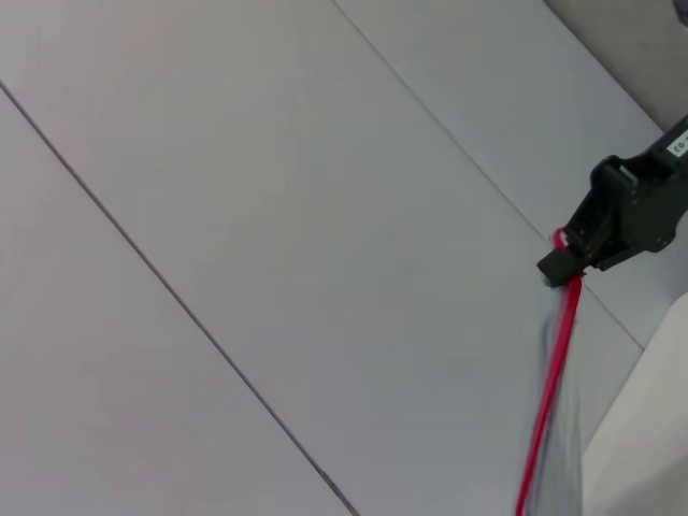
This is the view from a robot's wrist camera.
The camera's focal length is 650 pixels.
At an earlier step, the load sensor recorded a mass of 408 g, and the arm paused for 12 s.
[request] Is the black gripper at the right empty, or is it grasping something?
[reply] The black gripper is grasping something.
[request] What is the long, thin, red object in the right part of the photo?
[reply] It appears to be a narrow red strip alongside translucent material.
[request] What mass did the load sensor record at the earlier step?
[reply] 408 g
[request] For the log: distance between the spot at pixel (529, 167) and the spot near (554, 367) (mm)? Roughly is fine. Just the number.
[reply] 224
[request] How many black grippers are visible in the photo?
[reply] There is one black gripper visible.
